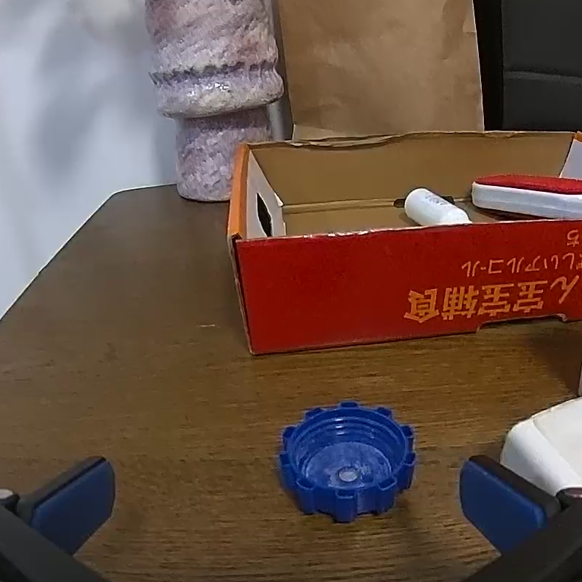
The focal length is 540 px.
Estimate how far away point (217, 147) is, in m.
0.513
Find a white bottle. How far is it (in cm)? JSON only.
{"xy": [426, 208], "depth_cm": 41.2}
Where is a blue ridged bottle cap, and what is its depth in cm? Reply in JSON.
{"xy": [346, 463], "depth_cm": 21.1}
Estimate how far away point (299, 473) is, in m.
0.203
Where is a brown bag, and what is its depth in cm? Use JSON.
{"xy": [378, 27], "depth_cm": 48.5}
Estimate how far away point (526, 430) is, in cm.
19.4
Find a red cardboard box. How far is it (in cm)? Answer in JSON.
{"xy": [333, 267], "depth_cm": 27.1}
